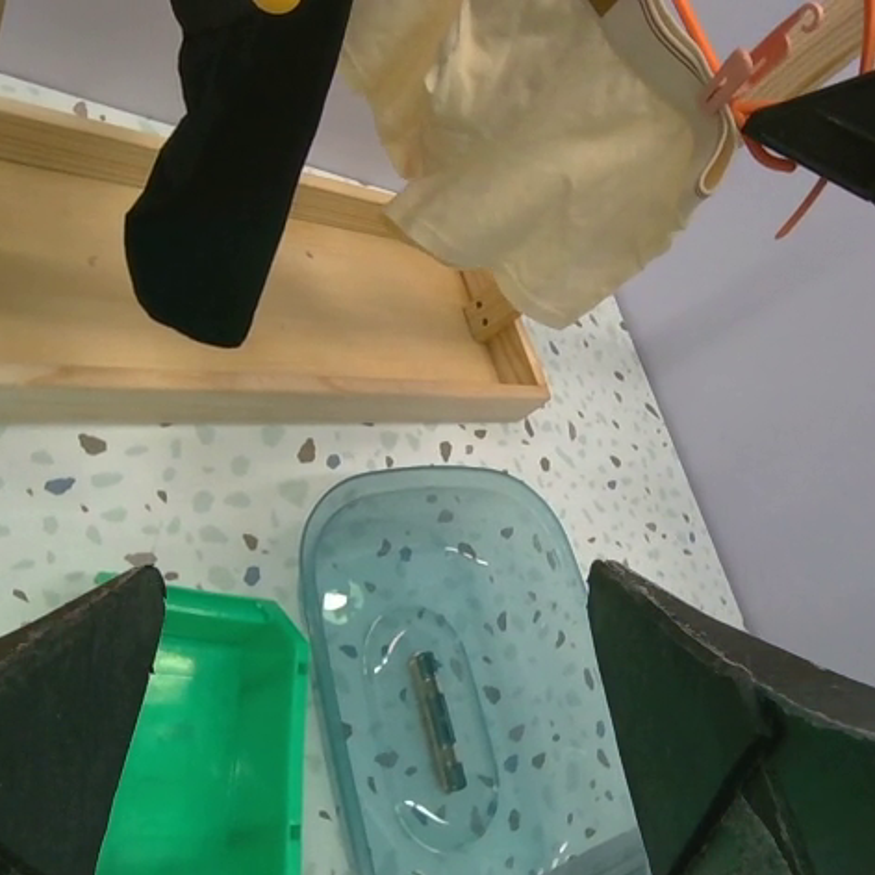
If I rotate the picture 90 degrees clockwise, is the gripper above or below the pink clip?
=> Above
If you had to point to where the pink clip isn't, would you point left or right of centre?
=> Left
